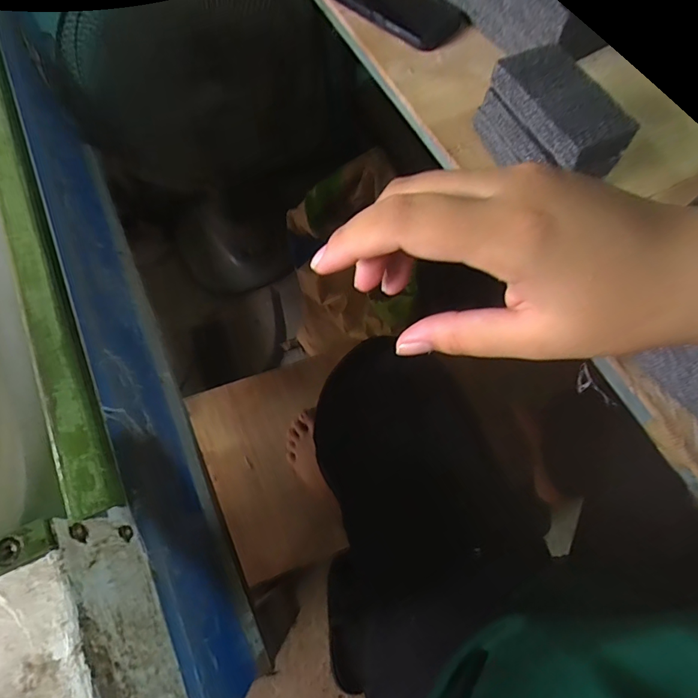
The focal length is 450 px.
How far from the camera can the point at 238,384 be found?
101.8 cm

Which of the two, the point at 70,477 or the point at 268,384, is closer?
the point at 70,477

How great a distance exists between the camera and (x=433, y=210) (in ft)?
0.523

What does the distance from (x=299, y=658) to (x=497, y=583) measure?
631mm

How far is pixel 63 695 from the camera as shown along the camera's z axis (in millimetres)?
219

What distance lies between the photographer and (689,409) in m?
0.358

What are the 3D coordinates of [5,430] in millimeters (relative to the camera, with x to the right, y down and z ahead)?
(-248, 59, 324)

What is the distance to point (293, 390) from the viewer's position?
1002 millimetres

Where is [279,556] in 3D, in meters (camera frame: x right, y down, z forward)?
(-0.145, 0.431, 0.934)

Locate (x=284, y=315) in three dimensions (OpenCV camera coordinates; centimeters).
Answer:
(-17.6, -9.1, 122.5)

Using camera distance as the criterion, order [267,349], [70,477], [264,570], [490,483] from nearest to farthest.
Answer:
[70,477] → [490,483] → [264,570] → [267,349]

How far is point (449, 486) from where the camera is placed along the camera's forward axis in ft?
1.808

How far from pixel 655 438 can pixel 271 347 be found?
98.4 cm

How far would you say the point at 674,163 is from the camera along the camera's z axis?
18.12 inches

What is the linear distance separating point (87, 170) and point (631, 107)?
765mm

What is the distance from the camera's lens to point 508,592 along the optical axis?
51.8cm

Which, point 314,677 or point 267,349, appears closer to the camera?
point 314,677

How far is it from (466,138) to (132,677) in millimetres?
532

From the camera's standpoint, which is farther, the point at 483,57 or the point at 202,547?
the point at 483,57

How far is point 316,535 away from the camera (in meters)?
0.943

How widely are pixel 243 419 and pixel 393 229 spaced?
0.900 m

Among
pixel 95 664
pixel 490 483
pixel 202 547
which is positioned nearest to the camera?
pixel 95 664

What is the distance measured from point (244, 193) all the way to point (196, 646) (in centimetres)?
103.5
